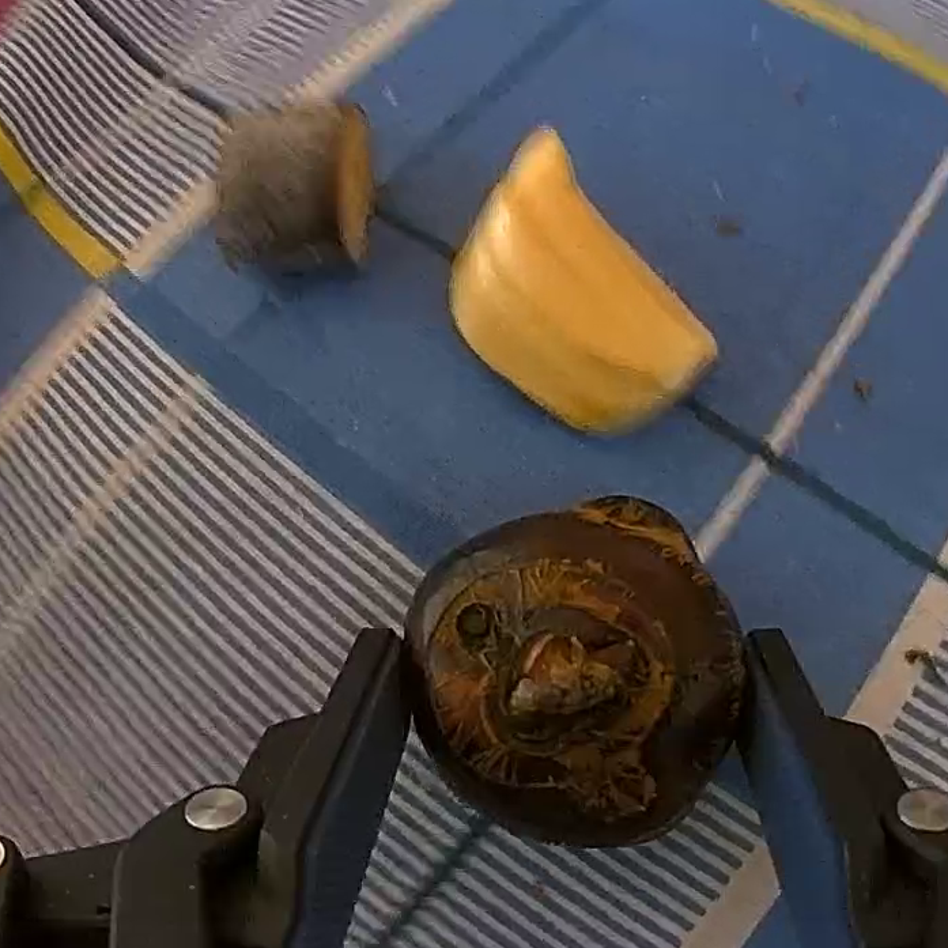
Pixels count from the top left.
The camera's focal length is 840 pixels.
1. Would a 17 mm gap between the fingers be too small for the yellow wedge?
yes
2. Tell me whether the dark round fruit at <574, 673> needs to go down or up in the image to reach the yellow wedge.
up
